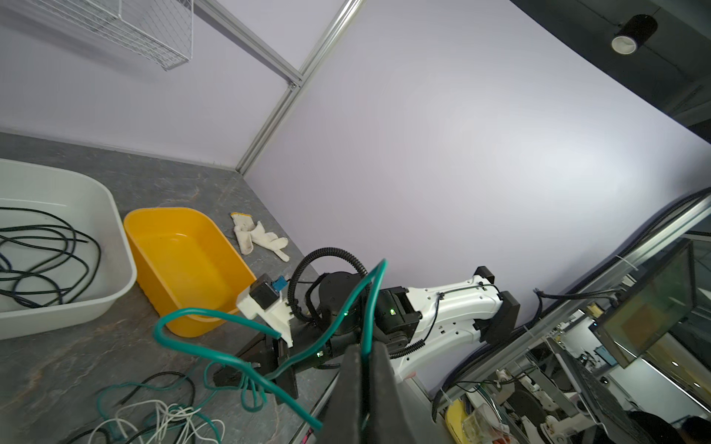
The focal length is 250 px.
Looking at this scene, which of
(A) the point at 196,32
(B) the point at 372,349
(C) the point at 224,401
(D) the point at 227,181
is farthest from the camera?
(D) the point at 227,181

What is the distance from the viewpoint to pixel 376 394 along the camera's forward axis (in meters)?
0.07

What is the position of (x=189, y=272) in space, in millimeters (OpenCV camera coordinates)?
(-344, 102, 504)

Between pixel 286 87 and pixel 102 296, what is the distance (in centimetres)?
75.1

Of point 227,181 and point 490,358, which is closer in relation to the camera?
point 490,358

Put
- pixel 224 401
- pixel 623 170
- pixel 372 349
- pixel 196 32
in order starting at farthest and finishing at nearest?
pixel 623 170 > pixel 196 32 > pixel 224 401 > pixel 372 349

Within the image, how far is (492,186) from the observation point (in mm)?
718

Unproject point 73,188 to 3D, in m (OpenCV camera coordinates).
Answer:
(-0.478, -0.047, 0.416)

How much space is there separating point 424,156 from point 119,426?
31.37 inches

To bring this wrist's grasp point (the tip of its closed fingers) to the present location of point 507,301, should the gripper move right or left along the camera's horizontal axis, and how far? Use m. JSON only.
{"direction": "right", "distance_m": 0.260}

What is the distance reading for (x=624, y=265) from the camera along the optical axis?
60.1 cm

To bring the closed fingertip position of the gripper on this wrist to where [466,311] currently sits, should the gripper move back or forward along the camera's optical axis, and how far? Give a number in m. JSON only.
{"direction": "forward", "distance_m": 0.342}

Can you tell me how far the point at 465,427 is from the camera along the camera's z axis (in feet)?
2.52

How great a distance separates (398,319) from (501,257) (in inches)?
19.33

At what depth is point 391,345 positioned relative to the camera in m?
0.36

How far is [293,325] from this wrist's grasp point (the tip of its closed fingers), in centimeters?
31.2

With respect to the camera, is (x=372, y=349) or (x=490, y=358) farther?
(x=490, y=358)

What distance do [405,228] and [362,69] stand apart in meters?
0.51

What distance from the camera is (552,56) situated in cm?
66.4

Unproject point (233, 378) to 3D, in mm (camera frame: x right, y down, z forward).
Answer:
(-171, 202, 337)

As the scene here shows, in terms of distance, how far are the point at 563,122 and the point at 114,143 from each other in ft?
3.75

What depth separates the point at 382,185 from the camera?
818 millimetres

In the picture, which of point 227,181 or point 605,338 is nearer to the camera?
point 605,338

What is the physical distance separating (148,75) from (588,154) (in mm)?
1092

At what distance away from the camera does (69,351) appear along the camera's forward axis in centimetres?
31.6

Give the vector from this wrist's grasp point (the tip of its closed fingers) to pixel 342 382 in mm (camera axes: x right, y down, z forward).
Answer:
(-4, -6, -20)

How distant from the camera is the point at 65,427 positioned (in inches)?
10.78
